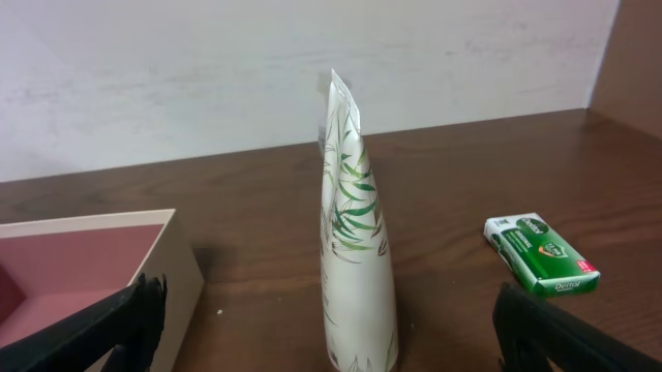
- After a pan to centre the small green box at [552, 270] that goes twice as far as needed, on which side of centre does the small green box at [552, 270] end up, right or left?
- Left
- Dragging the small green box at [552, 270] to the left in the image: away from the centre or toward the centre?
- Toward the centre
